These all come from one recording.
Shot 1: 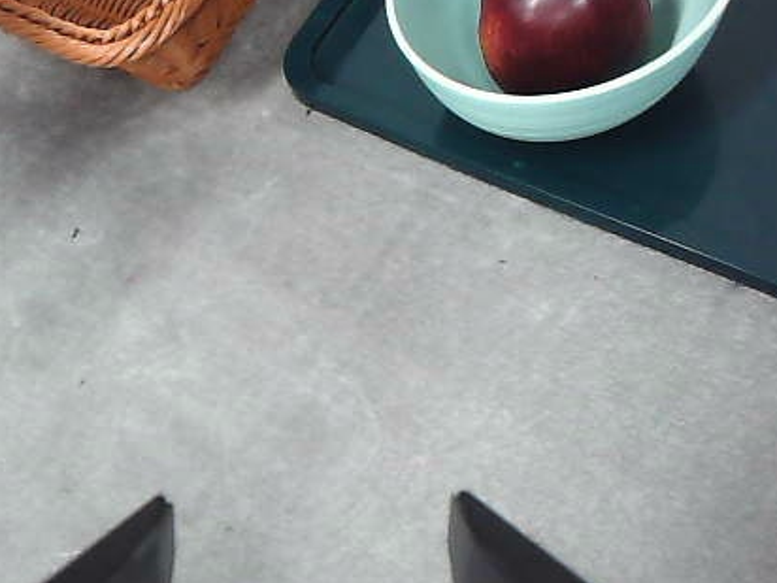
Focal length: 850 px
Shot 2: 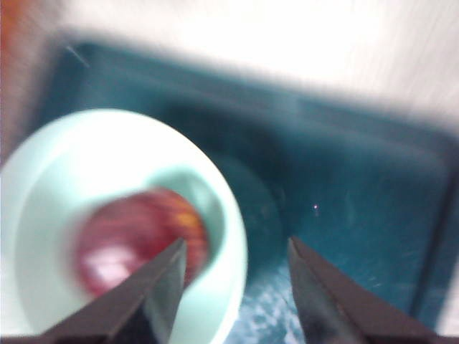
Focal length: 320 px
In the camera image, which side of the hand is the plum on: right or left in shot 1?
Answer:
right
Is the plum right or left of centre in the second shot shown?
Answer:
left
